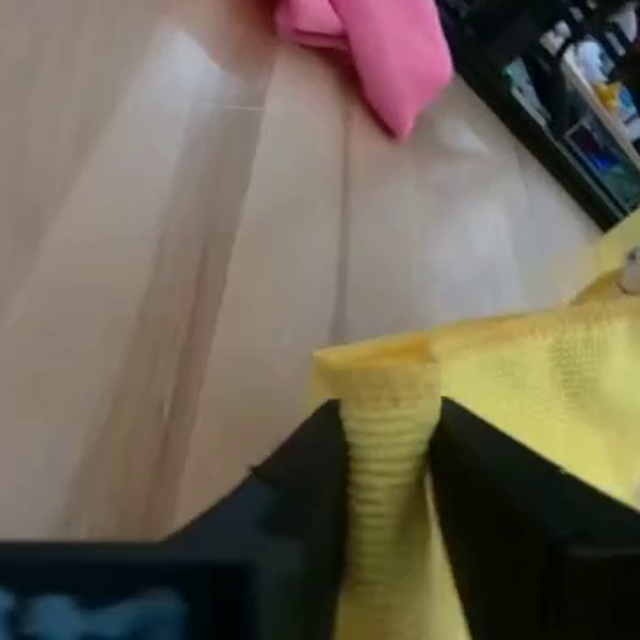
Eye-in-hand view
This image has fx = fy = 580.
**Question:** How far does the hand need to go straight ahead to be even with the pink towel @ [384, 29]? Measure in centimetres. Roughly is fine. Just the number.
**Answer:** 18

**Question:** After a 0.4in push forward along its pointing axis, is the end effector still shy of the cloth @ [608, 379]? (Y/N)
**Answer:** Y

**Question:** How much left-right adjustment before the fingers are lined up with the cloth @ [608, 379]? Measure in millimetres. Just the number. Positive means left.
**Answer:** -55

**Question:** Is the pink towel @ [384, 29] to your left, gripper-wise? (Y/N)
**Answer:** N

